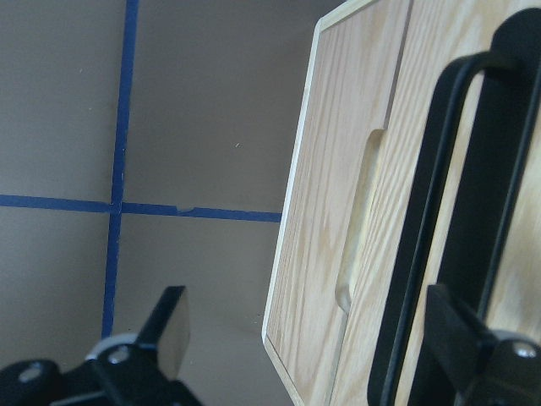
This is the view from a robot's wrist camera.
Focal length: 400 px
[request] Pixel (77,229) closer than 20 centimetres to the lens? Yes or no?
[reply] No
[request] Tell me the distance from the viewpoint to pixel (274,261). Give it in centimetres.
[reply] The camera depth at pixel (274,261) is 42.2 centimetres.
[request] Check the photo: how much farther is pixel (314,38) than pixel (361,256)? Give it in centimetres.
[reply] The camera's distance to pixel (314,38) is greater than its distance to pixel (361,256) by 13.4 centimetres.
[request] Distance, pixel (77,229) to pixel (13,187)? Give it in centimetres.
[reply] Pixel (13,187) lies at a distance from pixel (77,229) of about 6.2 centimetres.
